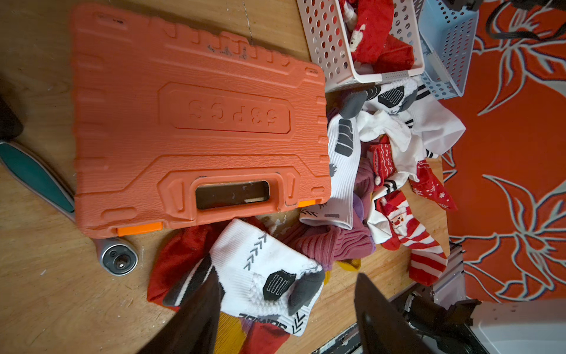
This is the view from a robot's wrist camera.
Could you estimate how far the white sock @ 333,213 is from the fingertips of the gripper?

~8.7 in.

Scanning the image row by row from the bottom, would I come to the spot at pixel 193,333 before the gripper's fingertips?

Yes.

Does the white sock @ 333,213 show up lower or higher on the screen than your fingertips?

Higher.

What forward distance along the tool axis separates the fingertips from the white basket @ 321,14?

~11.7 in.

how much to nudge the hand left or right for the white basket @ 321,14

Right 2.1 in.

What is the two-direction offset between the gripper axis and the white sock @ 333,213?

Right 2.8 in / down 4.1 in.

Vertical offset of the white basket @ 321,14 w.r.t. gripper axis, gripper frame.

Up 5.9 in.

